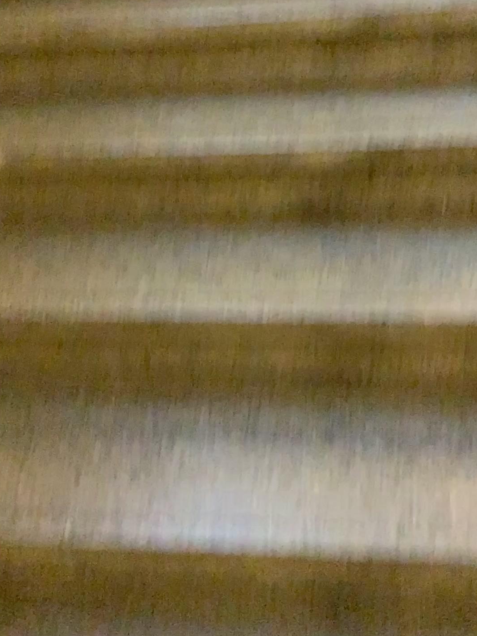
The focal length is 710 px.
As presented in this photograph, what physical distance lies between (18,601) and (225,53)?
3.66 feet

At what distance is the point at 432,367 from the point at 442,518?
268 mm

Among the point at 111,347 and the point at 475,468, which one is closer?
the point at 475,468

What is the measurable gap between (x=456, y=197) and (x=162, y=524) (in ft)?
2.51

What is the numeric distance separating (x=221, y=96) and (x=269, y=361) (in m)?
0.65

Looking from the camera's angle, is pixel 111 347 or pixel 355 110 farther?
pixel 355 110

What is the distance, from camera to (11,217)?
1.51 meters

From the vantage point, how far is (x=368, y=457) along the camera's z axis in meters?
1.09

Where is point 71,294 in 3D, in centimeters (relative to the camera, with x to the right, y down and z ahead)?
(-29, -4, 125)

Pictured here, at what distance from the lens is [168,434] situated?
1.18 m

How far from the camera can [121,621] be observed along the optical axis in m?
1.10

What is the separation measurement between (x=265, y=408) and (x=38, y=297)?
17.4 inches

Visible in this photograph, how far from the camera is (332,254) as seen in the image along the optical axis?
129 centimetres

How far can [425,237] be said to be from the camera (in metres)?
1.31

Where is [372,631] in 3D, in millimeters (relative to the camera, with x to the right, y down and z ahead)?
(191, 446, 1039)

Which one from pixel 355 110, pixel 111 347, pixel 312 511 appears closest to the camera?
pixel 312 511

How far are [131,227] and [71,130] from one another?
0.84 feet

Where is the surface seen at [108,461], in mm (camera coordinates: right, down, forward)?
(-204, 224, 1143)

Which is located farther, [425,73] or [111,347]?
[425,73]

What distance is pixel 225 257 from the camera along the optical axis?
1.32 meters

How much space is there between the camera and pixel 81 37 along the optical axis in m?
1.55

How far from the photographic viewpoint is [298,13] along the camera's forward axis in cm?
152

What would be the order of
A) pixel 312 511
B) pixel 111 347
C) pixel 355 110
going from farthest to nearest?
pixel 355 110 → pixel 111 347 → pixel 312 511
